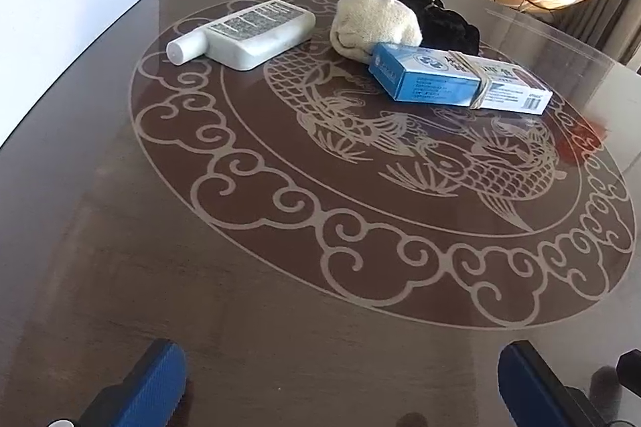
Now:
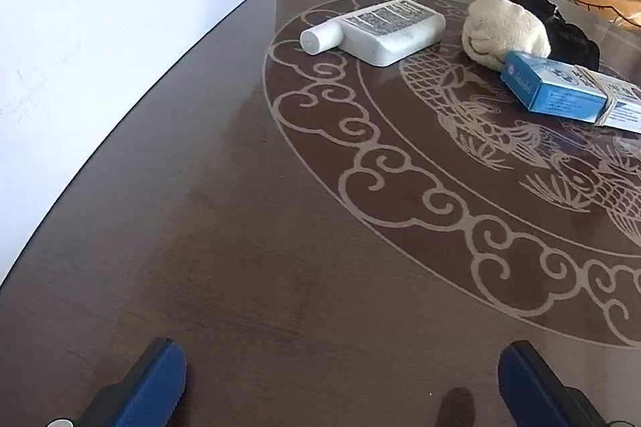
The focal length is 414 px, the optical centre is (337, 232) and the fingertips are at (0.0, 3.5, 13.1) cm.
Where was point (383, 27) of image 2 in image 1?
[248, 31]
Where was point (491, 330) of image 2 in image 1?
[344, 322]
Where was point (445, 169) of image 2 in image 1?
[299, 167]
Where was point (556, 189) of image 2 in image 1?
[420, 176]
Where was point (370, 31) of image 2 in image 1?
[233, 37]
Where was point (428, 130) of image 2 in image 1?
[285, 130]
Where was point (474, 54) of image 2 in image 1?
[342, 49]
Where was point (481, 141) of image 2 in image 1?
[340, 136]
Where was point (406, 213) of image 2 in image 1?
[255, 215]
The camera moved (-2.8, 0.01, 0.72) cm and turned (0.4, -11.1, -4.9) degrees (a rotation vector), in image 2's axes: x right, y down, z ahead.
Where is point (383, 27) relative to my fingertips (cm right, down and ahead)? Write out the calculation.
In image 1: (248, 31)
Lens distortion: too large to triangulate
Depth by eye ≈ 23.8 cm
Right of the camera ≈ 2.9 cm
Down from the camera ≈ -12.9 cm
From the fingertips = (right, down, depth) - fingertips = (2.9, -12.9, 23.8) - (0.0, 3.5, 13.1) = (2.9, -16.4, 10.7) cm
Between the fingers? no
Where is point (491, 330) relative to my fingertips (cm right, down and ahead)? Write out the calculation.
In image 1: (344, 322)
Lens distortion: too large to triangulate
Depth by eye ≈ 14.0 cm
Right of the camera ≈ 5.6 cm
Down from the camera ≈ 3.6 cm
From the fingertips = (right, down, depth) - fingertips = (5.6, 3.6, 14.0) - (0.0, 3.5, 13.1) = (5.6, 0.1, 0.9) cm
Between the fingers? no
